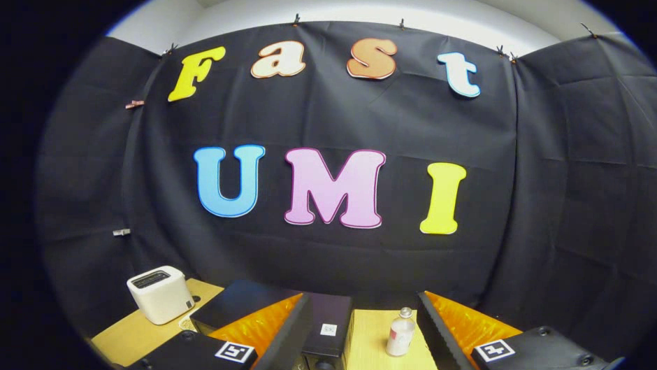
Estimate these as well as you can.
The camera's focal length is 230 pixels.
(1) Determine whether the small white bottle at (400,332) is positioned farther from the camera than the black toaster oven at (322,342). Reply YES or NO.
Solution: YES
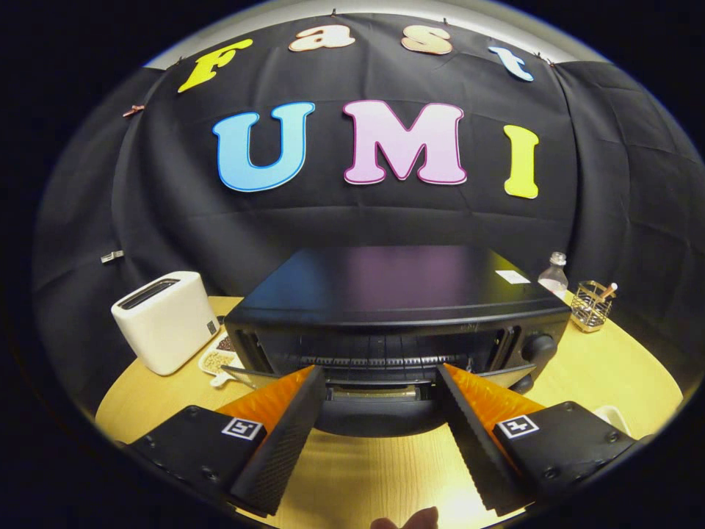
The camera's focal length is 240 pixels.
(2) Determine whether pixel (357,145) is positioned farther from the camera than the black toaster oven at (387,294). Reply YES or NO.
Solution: YES
